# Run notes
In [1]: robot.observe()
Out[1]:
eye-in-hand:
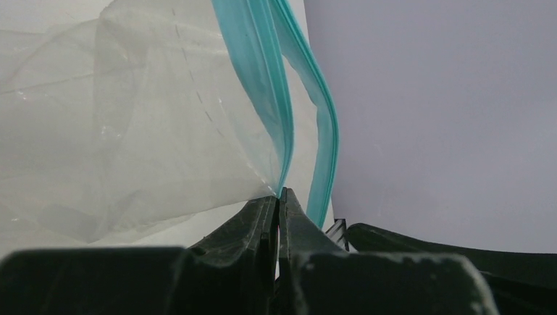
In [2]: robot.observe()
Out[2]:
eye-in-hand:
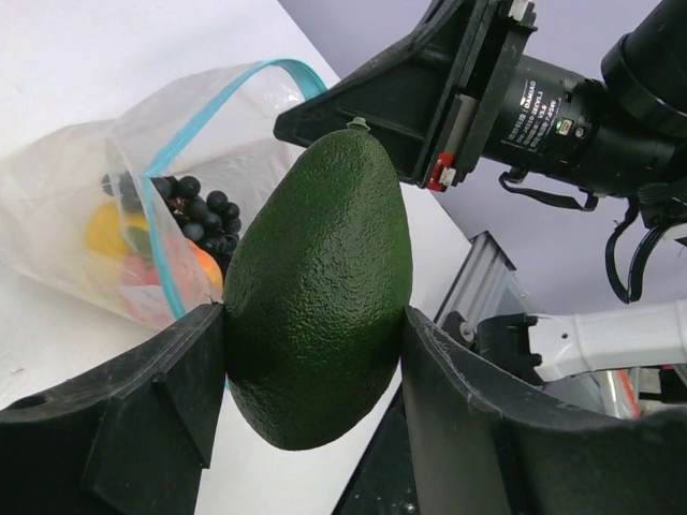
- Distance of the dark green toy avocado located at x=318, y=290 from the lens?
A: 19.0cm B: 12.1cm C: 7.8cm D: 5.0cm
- B
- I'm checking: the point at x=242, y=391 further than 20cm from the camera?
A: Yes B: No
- B
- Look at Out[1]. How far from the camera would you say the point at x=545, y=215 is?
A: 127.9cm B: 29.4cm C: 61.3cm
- C
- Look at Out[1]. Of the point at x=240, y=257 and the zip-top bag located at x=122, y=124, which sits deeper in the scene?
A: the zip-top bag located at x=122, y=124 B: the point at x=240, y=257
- A
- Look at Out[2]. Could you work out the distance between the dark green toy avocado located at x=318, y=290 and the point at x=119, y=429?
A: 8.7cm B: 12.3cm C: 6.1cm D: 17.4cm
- C
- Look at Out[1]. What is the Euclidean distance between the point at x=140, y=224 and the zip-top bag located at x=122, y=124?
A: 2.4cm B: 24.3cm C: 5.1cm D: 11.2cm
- D
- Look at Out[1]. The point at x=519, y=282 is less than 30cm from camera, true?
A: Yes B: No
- A
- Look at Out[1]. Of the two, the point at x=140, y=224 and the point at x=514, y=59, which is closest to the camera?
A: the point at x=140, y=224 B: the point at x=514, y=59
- A
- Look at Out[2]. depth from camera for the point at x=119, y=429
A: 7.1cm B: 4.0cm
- A
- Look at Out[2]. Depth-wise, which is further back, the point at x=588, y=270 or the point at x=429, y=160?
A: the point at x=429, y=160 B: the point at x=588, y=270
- B
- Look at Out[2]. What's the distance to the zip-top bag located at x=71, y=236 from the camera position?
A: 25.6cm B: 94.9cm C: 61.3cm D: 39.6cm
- D
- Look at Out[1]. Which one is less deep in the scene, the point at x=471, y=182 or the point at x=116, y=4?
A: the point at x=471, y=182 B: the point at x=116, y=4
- B
